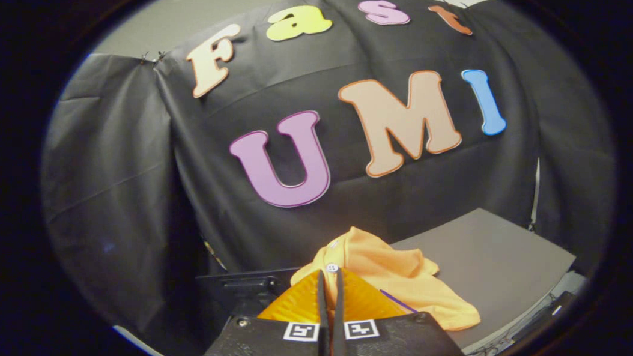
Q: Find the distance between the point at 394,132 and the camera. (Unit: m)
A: 0.499 m
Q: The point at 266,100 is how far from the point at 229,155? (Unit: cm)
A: 21.8 cm
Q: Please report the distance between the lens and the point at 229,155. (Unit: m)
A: 0.565 m
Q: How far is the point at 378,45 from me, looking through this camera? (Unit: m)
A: 0.461 m
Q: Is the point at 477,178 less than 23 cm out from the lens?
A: No
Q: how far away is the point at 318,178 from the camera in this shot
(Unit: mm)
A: 550 mm
